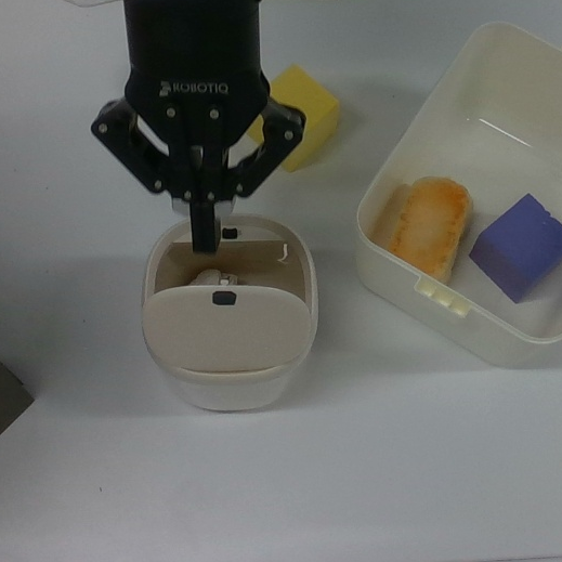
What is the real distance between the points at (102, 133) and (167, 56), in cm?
8.0
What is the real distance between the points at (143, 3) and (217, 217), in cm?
15.0
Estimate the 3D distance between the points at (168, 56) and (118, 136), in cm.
7.7
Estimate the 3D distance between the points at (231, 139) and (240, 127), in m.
0.01
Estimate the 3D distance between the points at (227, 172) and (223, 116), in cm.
5.5
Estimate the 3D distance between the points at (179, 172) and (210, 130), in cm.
3.9
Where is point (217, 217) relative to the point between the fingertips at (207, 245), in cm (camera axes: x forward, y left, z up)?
-1.9, -0.8, 1.9
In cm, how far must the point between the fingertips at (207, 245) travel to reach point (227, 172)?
5.4
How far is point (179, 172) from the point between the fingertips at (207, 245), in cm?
6.2
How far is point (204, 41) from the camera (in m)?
0.51
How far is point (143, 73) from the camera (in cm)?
52.8
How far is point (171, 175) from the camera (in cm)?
58.6
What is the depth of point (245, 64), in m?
0.53
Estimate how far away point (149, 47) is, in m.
0.52
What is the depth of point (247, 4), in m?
0.52
